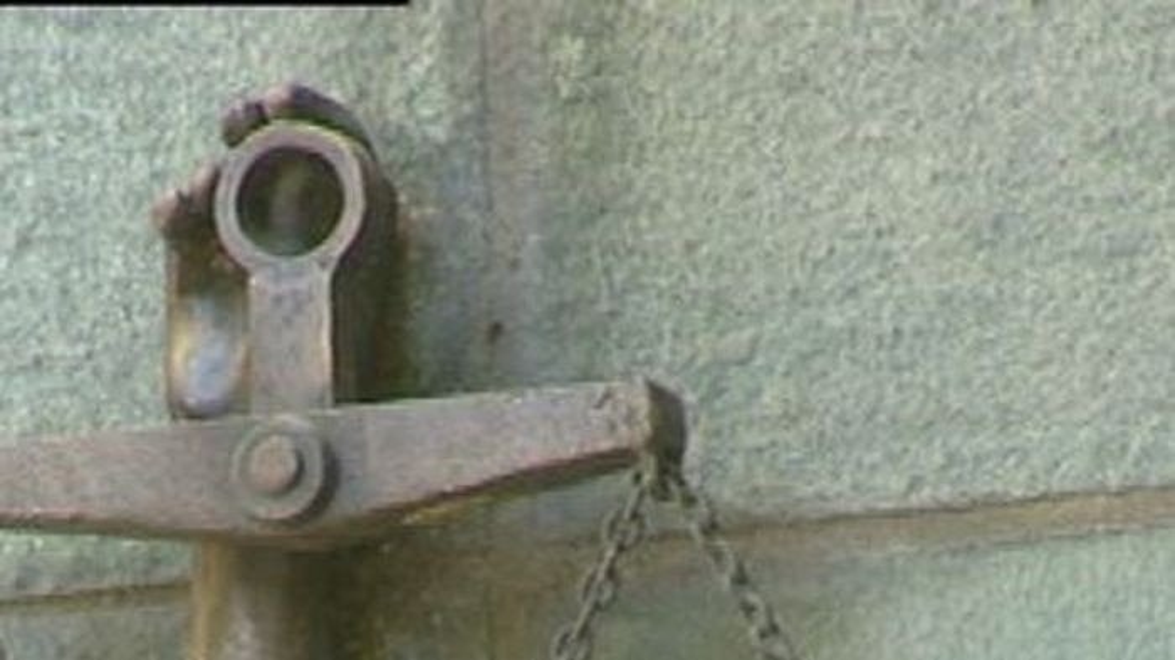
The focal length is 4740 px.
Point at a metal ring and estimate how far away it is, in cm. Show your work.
Position in the image: (306, 145)
Endpoints: (217, 230), (360, 160)
Apparent span = √((360 - 217)² + (230 - 160)²) = 159 px
Real span ≈ 8.0 cm
Depth = focal length · real span / apparent span = 4740 · 8.0 / 159 = 238.5 cm
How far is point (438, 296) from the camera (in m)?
2.44
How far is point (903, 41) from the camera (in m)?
2.43
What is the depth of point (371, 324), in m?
2.42
